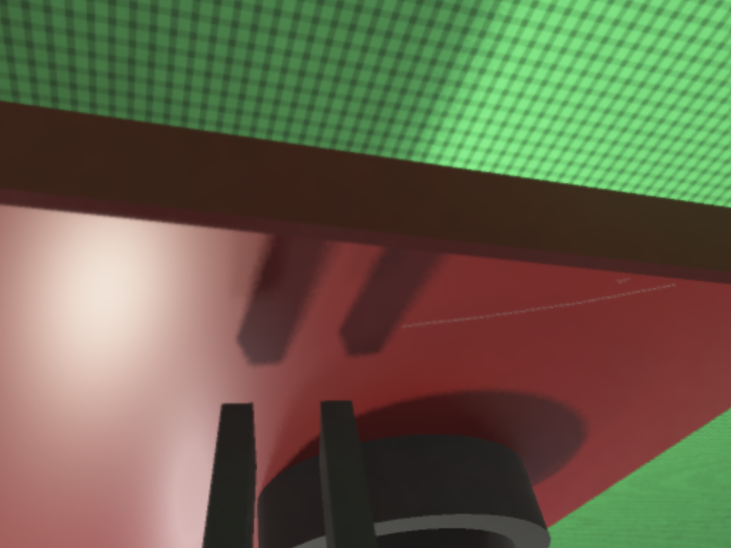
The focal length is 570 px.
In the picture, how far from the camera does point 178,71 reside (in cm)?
82.9

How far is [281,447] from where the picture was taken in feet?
0.571

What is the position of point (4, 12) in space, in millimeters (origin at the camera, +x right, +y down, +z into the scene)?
(-493, -359, 717)

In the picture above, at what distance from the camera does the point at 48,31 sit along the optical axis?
0.748 meters

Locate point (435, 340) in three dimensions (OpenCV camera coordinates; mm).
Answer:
(16, 16, 142)

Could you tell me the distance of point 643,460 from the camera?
0.729 feet

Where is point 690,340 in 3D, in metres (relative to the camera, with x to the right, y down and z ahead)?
(0.083, 0.017, 0.160)

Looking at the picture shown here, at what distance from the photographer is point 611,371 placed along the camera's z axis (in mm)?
167

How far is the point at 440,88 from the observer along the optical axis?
0.939 meters

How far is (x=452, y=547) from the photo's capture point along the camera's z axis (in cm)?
23.4

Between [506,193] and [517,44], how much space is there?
33.93 inches

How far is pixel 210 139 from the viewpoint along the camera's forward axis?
0.117 meters

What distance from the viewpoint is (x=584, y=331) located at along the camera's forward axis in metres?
0.149
